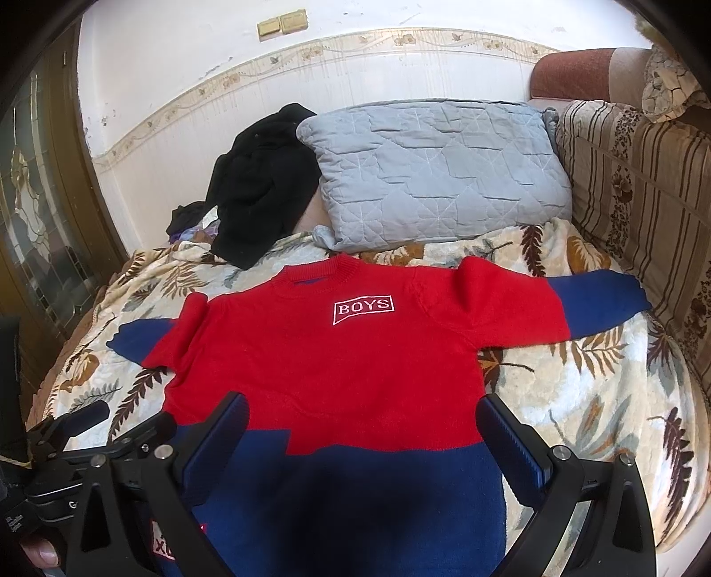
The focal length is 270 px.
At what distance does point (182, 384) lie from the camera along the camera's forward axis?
310 millimetres

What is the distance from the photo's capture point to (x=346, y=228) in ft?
1.563

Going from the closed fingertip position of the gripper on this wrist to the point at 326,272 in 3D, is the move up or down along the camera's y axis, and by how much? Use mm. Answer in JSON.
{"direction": "up", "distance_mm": 106}

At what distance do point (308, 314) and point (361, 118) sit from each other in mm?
437

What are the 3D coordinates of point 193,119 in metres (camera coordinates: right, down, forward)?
(-0.629, -0.734, 0.691)

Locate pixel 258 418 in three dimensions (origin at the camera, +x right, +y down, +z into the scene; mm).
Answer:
(-111, 116, 268)

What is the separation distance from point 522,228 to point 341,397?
0.431m

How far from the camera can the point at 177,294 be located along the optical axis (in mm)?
511

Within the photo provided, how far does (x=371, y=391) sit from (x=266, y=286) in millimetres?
290

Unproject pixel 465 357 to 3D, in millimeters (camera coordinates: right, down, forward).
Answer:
(119, 50, 291)

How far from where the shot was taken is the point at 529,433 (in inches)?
2.92

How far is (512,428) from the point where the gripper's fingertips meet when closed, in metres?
0.073

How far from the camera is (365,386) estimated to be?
0.287 m

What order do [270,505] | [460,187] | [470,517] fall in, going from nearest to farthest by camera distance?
1. [470,517]
2. [270,505]
3. [460,187]

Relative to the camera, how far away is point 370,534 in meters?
0.160

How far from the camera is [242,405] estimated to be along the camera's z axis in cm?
10.4

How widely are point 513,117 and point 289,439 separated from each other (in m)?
0.756

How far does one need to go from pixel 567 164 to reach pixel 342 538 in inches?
29.68

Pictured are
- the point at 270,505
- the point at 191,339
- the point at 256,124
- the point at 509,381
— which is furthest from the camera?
the point at 256,124

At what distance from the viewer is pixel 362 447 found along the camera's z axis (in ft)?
0.732

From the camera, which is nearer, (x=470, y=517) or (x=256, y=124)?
(x=470, y=517)

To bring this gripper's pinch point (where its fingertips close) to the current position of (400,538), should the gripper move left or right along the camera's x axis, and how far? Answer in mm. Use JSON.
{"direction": "right", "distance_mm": 30}

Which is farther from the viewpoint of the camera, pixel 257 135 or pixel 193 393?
pixel 257 135

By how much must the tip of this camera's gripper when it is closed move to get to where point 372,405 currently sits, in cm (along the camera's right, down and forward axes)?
(1.1, 5.7, 13.7)

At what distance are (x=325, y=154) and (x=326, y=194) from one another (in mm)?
94

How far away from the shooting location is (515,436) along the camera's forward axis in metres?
0.075

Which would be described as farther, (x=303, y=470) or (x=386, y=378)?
(x=386, y=378)
